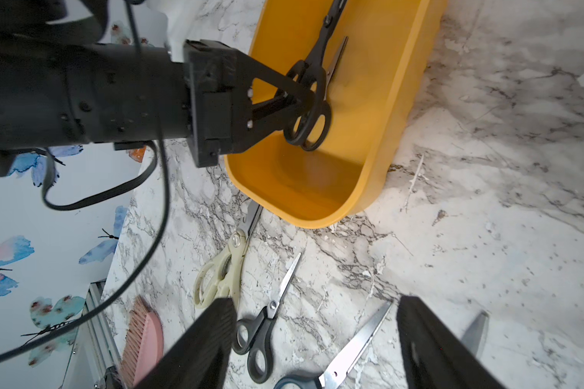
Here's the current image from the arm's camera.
To reach the smaller dark-handled scissors near (254, 342), the hand has to go left.
Looking down the gripper's axis, the fingertips are behind the smaller dark-handled scissors near (254, 342) by 106 mm.
